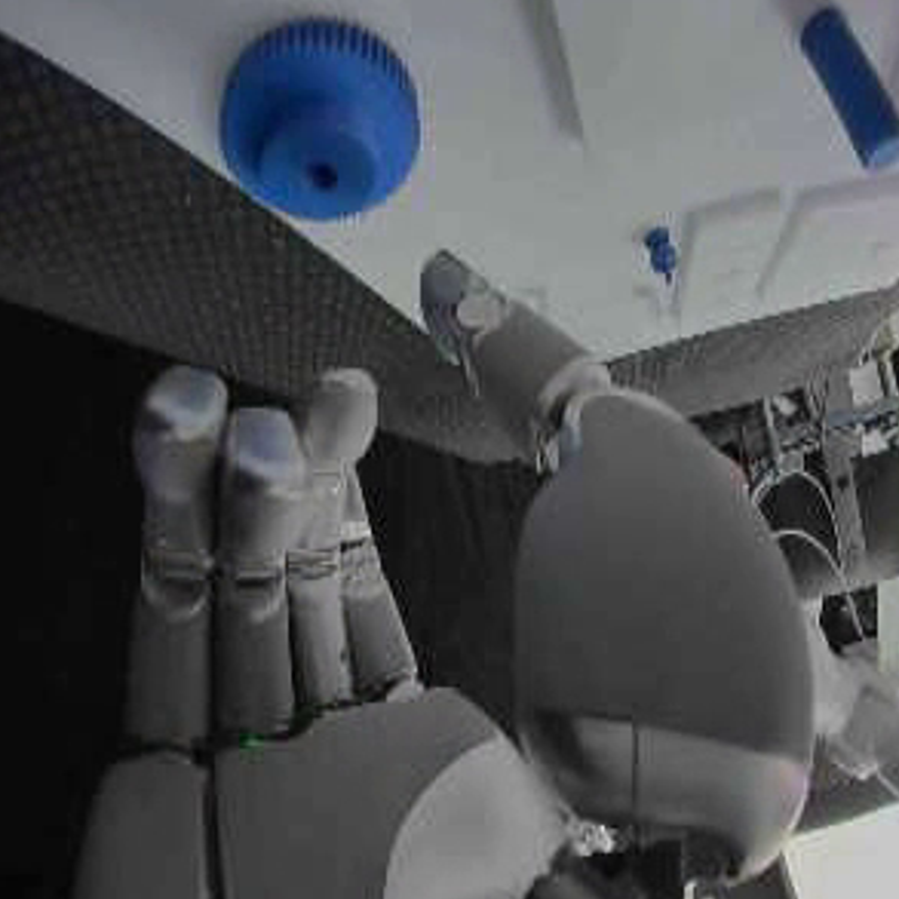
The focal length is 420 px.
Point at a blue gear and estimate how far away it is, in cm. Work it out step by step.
Pixel: (320, 118)
Edges: (319, 23), (319, 219)
Apparent size = 219 − 23 = 196 px
True size ≈ 4.5 cm
Depth = focal length × true size / apparent size = 420 × 4.5 / 196 = 9.6 cm
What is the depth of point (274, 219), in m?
0.152
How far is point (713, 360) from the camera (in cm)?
36.1
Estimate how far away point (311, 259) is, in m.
0.181
